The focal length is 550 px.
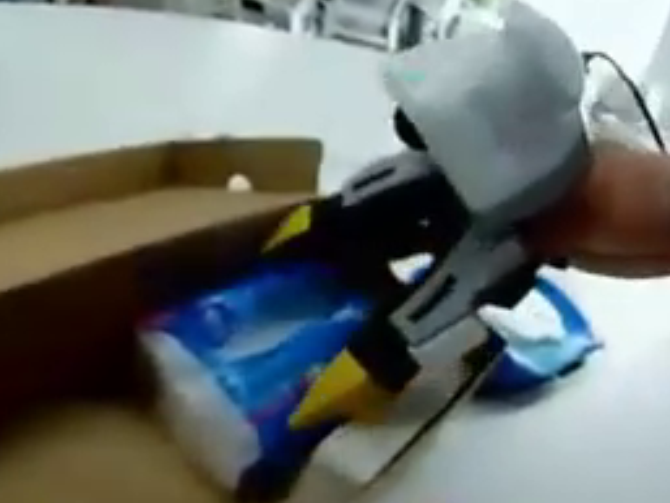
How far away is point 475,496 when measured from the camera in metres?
0.314

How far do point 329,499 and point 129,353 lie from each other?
0.139 m

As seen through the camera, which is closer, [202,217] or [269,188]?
[202,217]

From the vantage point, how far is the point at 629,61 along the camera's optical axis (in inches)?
174.66

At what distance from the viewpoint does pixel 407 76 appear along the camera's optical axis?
0.210 metres

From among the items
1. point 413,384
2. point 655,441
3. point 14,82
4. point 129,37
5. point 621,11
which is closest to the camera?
point 413,384

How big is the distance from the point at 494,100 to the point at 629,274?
11.8 centimetres

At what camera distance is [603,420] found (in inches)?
16.58

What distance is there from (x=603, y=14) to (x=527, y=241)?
554.4cm

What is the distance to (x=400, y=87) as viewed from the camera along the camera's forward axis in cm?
21.1

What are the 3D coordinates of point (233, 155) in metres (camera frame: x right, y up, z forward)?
(-0.075, 0.073, 0.404)

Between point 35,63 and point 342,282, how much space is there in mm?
548

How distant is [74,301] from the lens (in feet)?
0.767

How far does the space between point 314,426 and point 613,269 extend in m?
0.167

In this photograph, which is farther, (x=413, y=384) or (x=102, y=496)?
(x=413, y=384)

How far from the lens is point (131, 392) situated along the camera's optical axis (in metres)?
0.282

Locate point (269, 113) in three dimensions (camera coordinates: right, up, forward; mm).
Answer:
(-81, 180, 699)

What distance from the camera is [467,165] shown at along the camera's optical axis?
0.205 meters

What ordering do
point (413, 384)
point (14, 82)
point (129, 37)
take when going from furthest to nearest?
point (129, 37) > point (14, 82) > point (413, 384)

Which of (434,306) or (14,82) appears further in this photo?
(14,82)

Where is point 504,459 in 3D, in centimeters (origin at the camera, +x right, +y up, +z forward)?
(12.0, -13.8, 34.7)

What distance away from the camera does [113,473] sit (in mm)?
239

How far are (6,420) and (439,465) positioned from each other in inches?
10.02
